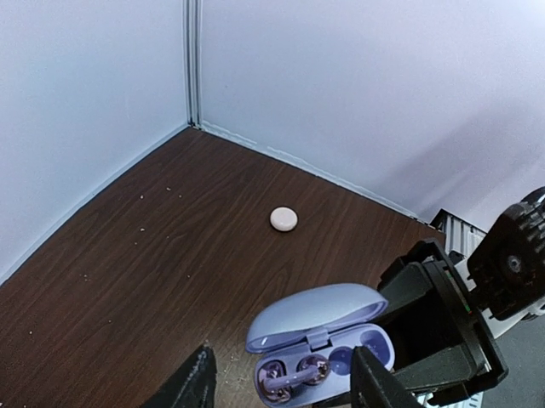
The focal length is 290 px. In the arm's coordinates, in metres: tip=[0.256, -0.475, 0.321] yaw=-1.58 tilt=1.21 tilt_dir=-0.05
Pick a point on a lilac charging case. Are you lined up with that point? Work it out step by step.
Lilac charging case: pixel (322, 320)
Spot straight below the gripper: (277, 373)
Error right in the picture ≈ 0.015 m
Error up in the picture ≈ 0.016 m
Picture right, in the arm's axes = (cos(yaw), sin(yaw)) = (cos(-1.58), sin(-1.58)) = (-0.009, -1.000)
Picture up, in the arm's axes = (-sin(yaw), cos(yaw)) = (1.000, -0.009)
Move = error right × picture right + error up × picture up = 0.015 × (-0.009, -1.000) + 0.016 × (1.000, -0.009) = (0.016, -0.015) m
Goal = tip + move = (0.256, -0.475) + (0.016, -0.015) = (0.272, -0.490) m
Length of the move = √(0.016² + (-0.015)²) = 0.022 m
Lined up (within 0.02 m)? 0.022 ≥ 0.02, so no
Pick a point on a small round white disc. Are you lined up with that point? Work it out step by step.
Small round white disc: pixel (283, 217)
Spot straight below the gripper: (277, 373)
Error right in the picture ≈ 0.029 m
Error up in the picture ≈ 0.338 m
Picture right, in the arm's axes = (cos(yaw), sin(yaw)) = (cos(-1.58), sin(-1.58)) = (-0.009, -1.000)
Picture up, in the arm's axes = (-sin(yaw), cos(yaw)) = (1.000, -0.009)
Move = error right × picture right + error up × picture up = 0.029 × (-0.009, -1.000) + 0.338 × (1.000, -0.009) = (0.338, -0.032) m
Goal = tip + move = (0.256, -0.475) + (0.338, -0.032) = (0.594, -0.507) m
Length of the move = √(0.338² + (-0.032)²) = 0.340 m
Lined up (within 0.02 m)? 0.340 ≥ 0.02, so no
